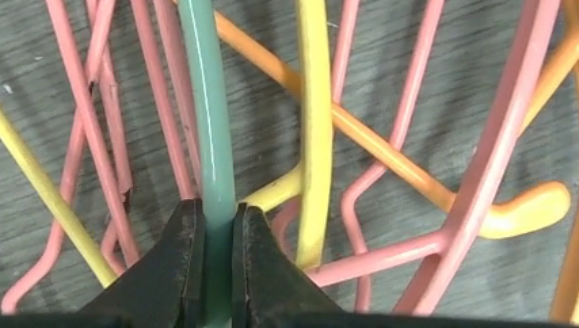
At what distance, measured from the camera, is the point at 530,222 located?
173 millimetres

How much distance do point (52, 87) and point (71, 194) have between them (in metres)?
0.033

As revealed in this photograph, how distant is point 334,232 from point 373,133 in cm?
3.3

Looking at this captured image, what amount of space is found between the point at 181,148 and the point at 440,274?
8.2 cm

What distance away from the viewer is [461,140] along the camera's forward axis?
0.187 metres

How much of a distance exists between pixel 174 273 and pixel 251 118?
0.090 meters

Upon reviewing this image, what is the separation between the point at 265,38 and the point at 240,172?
0.136ft

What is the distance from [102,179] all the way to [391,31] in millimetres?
98

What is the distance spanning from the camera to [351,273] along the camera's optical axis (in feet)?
0.544

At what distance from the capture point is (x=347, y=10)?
17.5cm

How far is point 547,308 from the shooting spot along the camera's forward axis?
199mm

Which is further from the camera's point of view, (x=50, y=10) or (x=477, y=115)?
(x=477, y=115)

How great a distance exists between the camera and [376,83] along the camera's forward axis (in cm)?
18.2

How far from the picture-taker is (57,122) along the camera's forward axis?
172mm

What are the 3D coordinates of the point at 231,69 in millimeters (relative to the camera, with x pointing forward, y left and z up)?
(176, 18, 29)

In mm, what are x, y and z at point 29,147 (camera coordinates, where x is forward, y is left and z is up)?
(172, 80, 5)

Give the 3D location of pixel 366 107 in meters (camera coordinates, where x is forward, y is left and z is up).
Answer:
(0.182, -0.023, 0.017)

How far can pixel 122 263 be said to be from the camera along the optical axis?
0.593 ft

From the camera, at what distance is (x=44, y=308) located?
181mm
